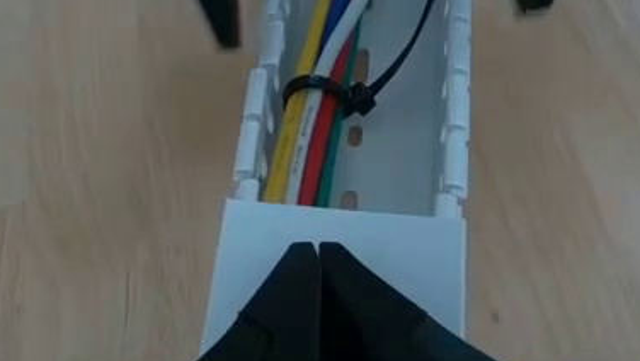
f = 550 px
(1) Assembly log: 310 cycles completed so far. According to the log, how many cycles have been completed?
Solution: 310 cycles
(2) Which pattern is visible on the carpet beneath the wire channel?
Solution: The surface beneath the channel is not carpet; it has the appearance of light wood with visible grain.
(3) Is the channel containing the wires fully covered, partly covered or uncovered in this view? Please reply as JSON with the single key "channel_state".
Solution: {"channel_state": "partly covered"}
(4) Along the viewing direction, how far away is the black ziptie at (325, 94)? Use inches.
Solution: It's about 5.8 inches away.
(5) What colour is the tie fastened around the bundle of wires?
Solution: Black
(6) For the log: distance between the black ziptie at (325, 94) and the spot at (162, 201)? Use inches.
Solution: approx 2.3 inches
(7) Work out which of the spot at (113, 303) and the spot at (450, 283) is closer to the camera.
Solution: The closer one is the spot at (450, 283).
